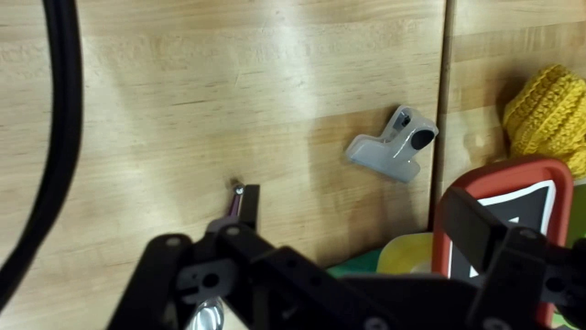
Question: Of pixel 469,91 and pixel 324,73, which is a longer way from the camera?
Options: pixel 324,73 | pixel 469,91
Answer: pixel 469,91

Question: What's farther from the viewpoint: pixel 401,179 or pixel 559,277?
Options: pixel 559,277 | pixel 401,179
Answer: pixel 401,179

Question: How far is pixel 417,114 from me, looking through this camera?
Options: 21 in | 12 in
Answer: 12 in

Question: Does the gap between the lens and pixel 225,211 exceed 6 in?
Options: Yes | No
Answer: Yes

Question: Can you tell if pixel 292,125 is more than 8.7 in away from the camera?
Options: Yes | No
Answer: Yes

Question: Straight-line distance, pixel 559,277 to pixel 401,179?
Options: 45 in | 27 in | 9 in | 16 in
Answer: 9 in

